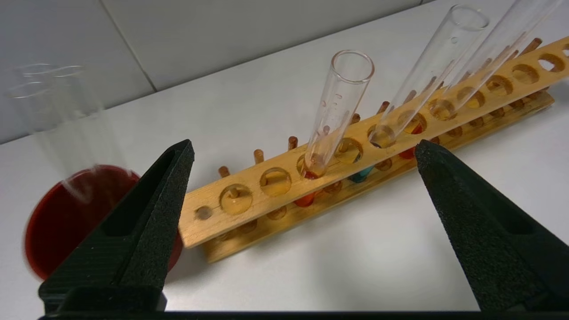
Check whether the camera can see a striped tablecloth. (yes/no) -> no
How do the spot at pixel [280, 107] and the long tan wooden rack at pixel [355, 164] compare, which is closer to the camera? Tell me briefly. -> The long tan wooden rack at pixel [355, 164], it seems.
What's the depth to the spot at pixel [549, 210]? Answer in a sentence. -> I'd estimate 27.8 centimeters.
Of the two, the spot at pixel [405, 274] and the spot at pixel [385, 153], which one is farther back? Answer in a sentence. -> The spot at pixel [405, 274] is the farther one.
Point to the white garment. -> I can't spot any white garment.
